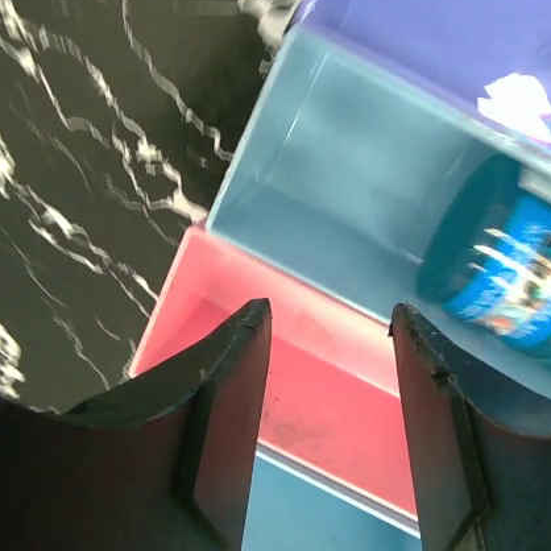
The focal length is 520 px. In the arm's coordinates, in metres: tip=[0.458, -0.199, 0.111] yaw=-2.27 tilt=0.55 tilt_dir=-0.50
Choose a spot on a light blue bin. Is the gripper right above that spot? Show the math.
Light blue bin: at (352, 161)
Spot straight below the gripper: (357, 215)
Gap right in the picture ≈ -0.003 m
Gap up in the picture ≈ 0.025 m
Picture right, in the arm's axes = (cos(yaw), sin(yaw)) = (cos(-2.27), sin(-2.27)) = (-0.644, -0.765)
Picture up, in the arm's axes = (-sin(yaw), cos(yaw)) = (0.765, -0.644)
Move = gap right * picture right + gap up * picture up = -0.003 * (-0.644, -0.765) + 0.025 * (0.765, -0.644) = (0.021, -0.014) m
Target = tip + move = (0.458, -0.199) + (0.021, -0.014) = (0.479, -0.213) m
Length of the move = sqrt(0.021^2 + (-0.014)^2) = 0.025 m
Lined up (within 0.02 m)? 0.025 >= 0.02, so no
